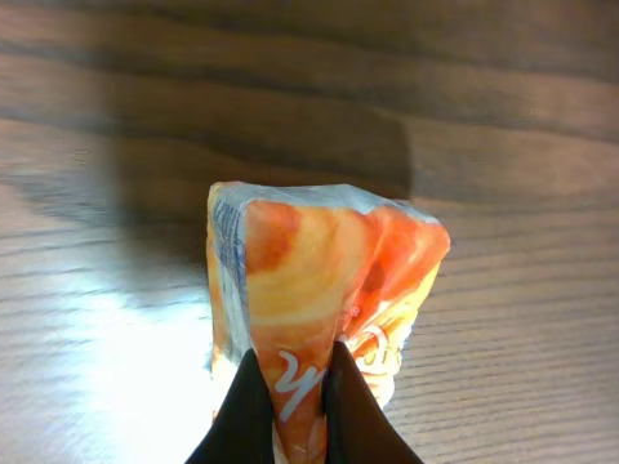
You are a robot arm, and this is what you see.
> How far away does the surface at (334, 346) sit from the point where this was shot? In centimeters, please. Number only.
8.3
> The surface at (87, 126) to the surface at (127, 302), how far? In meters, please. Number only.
0.045
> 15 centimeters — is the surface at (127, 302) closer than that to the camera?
Yep
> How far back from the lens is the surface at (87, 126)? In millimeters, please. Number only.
91
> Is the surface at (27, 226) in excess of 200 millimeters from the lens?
Nope
